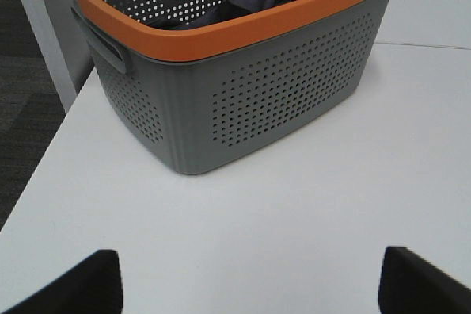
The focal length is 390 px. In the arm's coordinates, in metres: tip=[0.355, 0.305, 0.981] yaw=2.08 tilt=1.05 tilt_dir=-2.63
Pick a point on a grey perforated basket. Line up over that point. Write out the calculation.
Grey perforated basket: pixel (260, 87)
Spot straight below the gripper: below the picture
Offset right in the picture ≈ 0.016 m
Offset up in the picture ≈ 0.284 m
Picture right, in the arm's axes = (cos(yaw), sin(yaw)) = (cos(2.08), sin(2.08)) = (-0.487, 0.873)
Picture up, in the arm's axes = (-sin(yaw), cos(yaw)) = (-0.873, -0.487)
Move = offset right * picture right + offset up * picture up = 0.016 * (-0.487, 0.873) + 0.284 * (-0.873, -0.487) = (-0.256, -0.124) m
Target = tip + move = (0.355, 0.305) + (-0.256, -0.124) = (0.099, 0.181) m
Length of the move = sqrt((-0.256)^2 + (-0.124)^2) = 0.284 m
Already lined up (within 0.02 m)? 0.284 >= 0.02, so no
